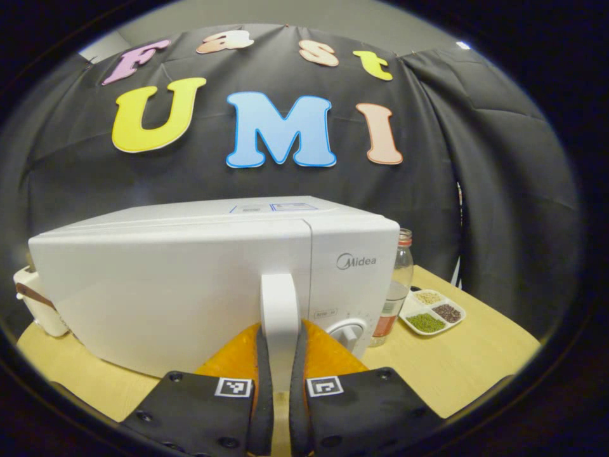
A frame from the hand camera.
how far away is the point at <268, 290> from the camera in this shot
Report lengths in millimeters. 118
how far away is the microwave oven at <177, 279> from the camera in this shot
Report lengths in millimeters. 116
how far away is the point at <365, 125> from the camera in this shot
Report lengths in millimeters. 666
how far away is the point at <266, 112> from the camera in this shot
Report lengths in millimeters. 557
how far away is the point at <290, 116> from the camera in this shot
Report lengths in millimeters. 585
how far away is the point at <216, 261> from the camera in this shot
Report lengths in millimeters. 120
